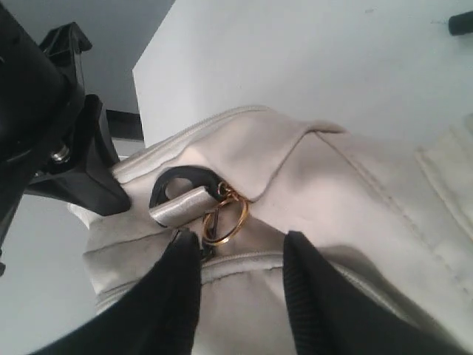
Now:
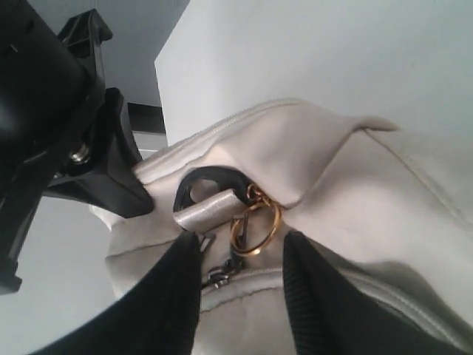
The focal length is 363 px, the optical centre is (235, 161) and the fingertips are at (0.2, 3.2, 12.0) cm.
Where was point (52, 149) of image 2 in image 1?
[35, 149]
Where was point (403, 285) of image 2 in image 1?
[352, 266]
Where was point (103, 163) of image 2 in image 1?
[82, 163]
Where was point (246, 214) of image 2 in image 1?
[216, 208]
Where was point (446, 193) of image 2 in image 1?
[380, 184]
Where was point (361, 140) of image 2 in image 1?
[312, 140]
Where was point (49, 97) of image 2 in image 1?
[32, 101]
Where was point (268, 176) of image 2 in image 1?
[236, 174]
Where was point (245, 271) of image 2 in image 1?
[215, 259]
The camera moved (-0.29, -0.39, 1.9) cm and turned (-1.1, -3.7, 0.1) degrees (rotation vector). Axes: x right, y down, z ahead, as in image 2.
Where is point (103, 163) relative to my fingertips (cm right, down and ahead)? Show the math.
In image 1: (82, 163)
Lens distortion: small
Corrected for the turn = (82, 163) rotated by (1.1, 3.7, -0.1) degrees = (109, 156)
Parallax in y = 156 − 163 = -7 px, too small to triangulate
Depth ≈ 17.2 cm
Right of the camera = (x − centre x) × depth ÷ focal length = (103 − 235) × 17.2 ÷ 363 = -6.3 cm
Down from the camera = (y − centre y) × depth ÷ focal length = (163 − 161) × 17.2 ÷ 363 = 0.1 cm
Offset = (right, down, depth) − fingertips = (-6.3, 0.1, 17.2) − (0.2, 3.2, 12.0) = (-6.5, -3.1, 5.2) cm
Would the fingertips close on that exact spot? no
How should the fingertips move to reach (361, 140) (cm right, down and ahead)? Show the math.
In image 1: (312, 140)
Lens distortion: small
Corrected for the turn = (312, 140) rotated by (1.1, 3.7, -0.1) degrees = (337, 132)
Parallax in x = 337 − 361 = -24 px
Pixels from centre = 337 − 235 = 102 px
Depth = (focal length × move right − pixels from centre × move ahead) ÷ parallax = (363 × (-0.29) − 102 × 1.9) ÷ (-24) = (-105.27 − 193.8) ÷ (-24) = -299.07 ÷ (-24) = 12.5 cm
Right of the camera = (x − centre x) × depth ÷ focal length = (361 − 235) × 12.5 ÷ 363 = 4.3 cm
Down from the camera = (y − centre y) × depth ÷ focal length = (140 − 161) × 12.5 ÷ 363 = -0.7 cm
Offset = (right, down, depth) − fingertips = (4.3, -0.7, 12.5) − (0.2, 3.2, 12.0) = (4.1, -3.9, 0.5) cm
Would the fingertips close on that exact spot? no
